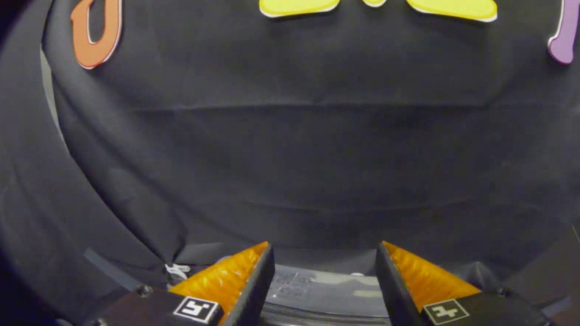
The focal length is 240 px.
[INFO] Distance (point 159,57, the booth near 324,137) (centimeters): 33.4
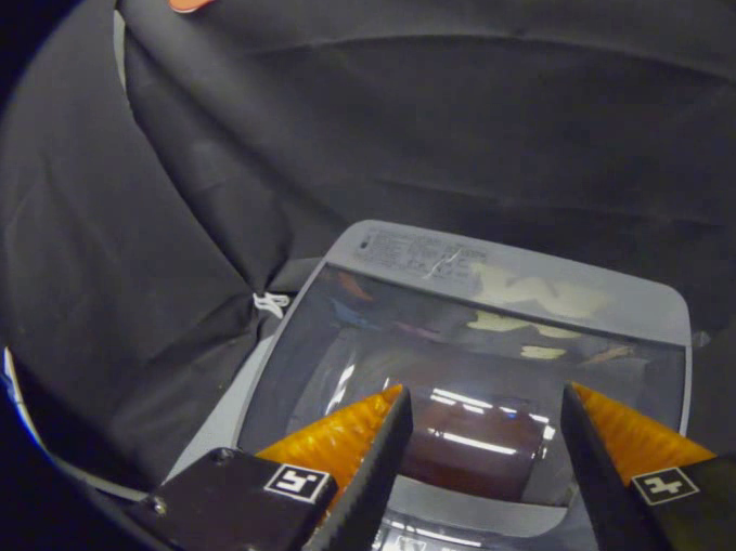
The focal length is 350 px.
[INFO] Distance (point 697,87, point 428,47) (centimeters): 22.5
